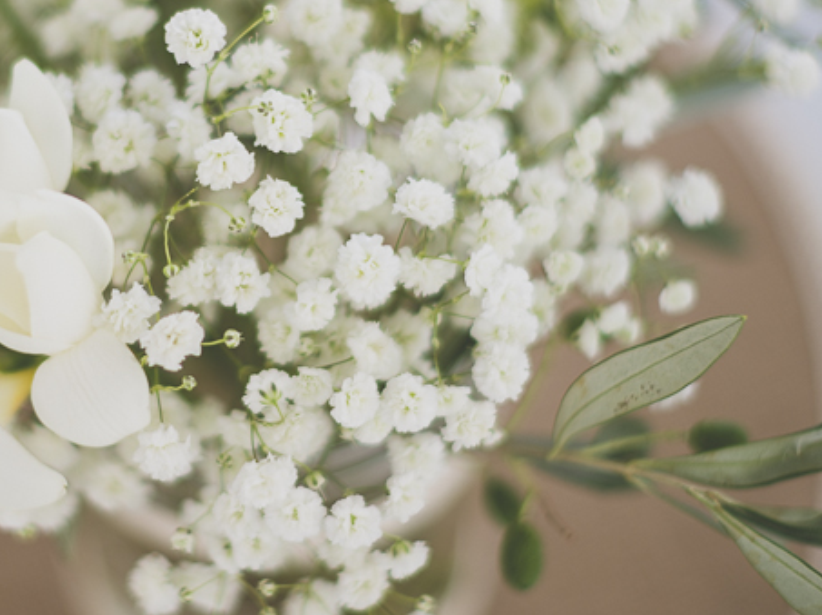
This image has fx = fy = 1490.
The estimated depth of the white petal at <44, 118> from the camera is 237 mm.
